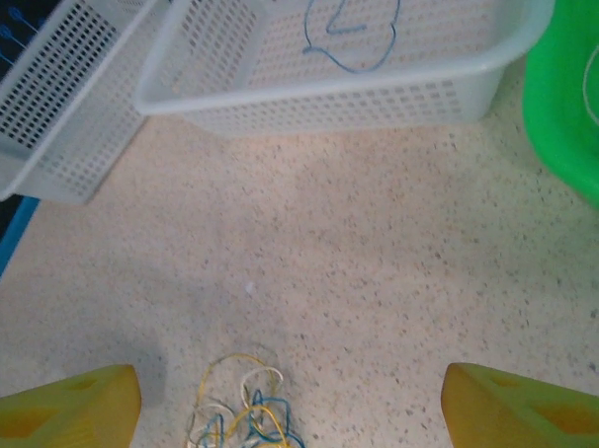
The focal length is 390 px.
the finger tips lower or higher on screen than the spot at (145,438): higher
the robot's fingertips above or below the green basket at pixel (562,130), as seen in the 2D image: below
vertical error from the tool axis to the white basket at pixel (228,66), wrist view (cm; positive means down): -5.6
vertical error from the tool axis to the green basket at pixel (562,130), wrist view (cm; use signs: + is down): -3.7
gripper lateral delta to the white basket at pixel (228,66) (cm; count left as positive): +6.8
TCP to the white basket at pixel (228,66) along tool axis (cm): 42.6
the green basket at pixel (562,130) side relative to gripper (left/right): right
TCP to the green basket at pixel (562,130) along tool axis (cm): 12.7
